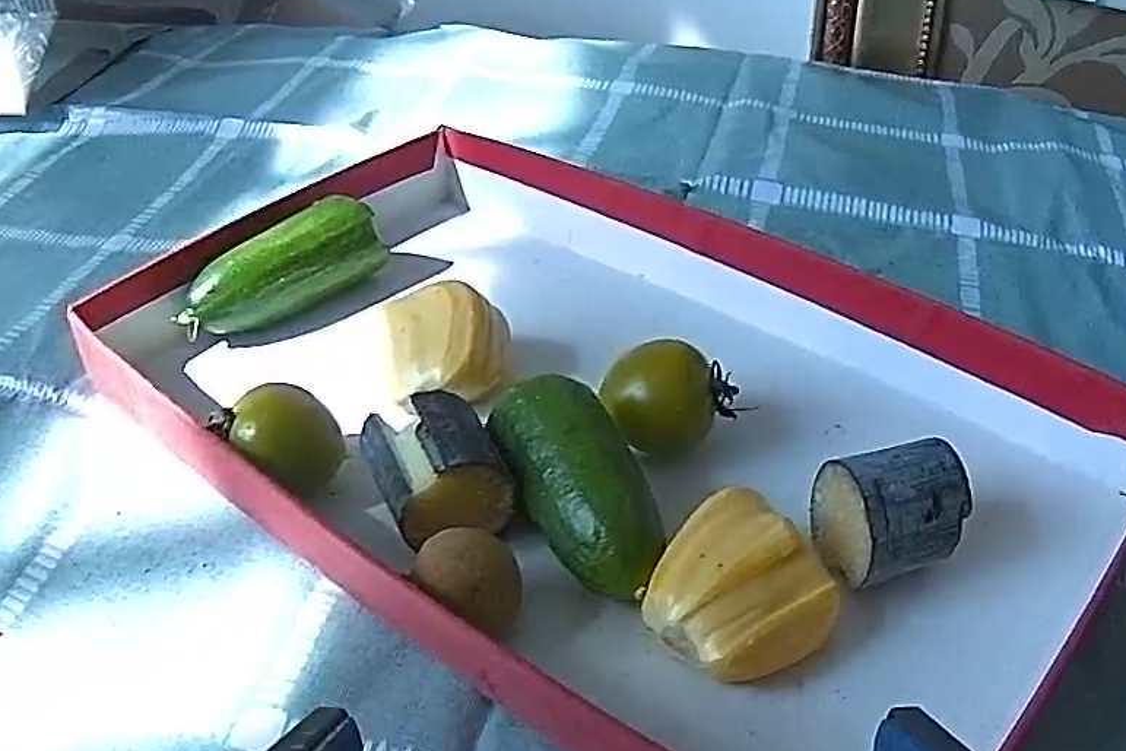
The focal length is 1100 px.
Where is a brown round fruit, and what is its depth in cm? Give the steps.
Position in the image: (470, 572)
Opposite edges: (427, 542), (521, 606)
Size in the image = √((521 - 427)² + (606 - 542)²) = 114 px
Actual size ≈ 2.8 cm
Distance = focal length × actual size / size in the image = 1100 × 2.8 / 114 = 27.0 cm
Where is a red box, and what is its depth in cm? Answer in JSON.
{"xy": [1071, 459], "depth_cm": 33.0}
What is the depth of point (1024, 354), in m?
0.333
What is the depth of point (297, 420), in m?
0.299
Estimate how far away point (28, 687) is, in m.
0.261
